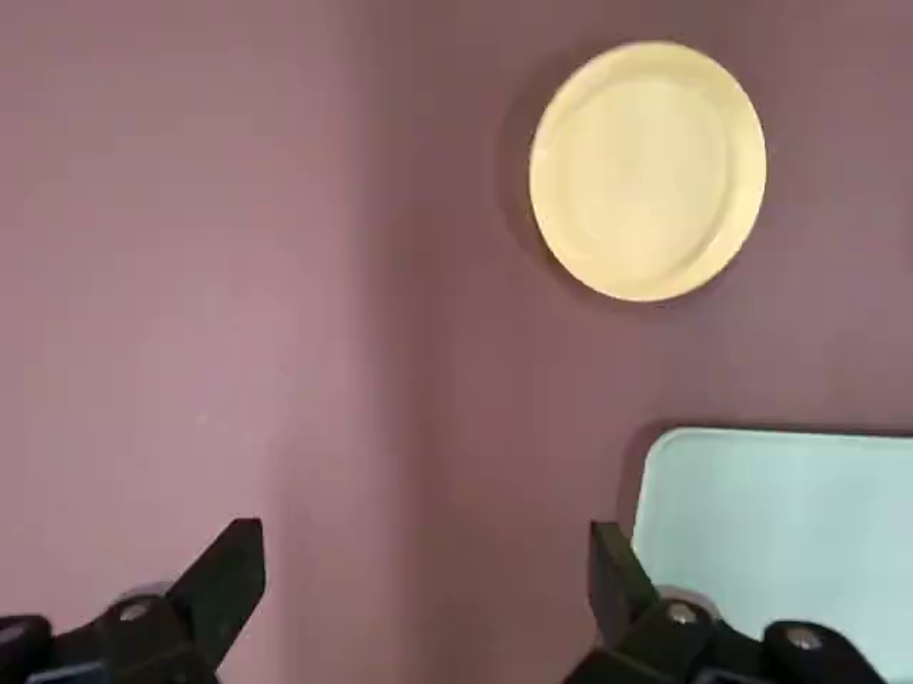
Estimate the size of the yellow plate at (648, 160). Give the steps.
Actual size ≈ 18.6 cm
Opposite edges: (647, 43), (647, 299)
Size in pixels = 299 − 43 = 256 px
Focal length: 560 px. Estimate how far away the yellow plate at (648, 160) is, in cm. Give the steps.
Depth = focal length × actual size / size in pixels = 560 × 18.6 / 256 = 40.7 cm
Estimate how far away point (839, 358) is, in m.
0.483
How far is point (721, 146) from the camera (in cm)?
42.8
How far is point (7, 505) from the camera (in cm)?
41.8
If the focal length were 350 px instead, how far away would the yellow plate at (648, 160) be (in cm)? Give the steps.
Depth = focal length × actual size / size in pixels = 350 × 18.6 / 256 = 25.4 cm
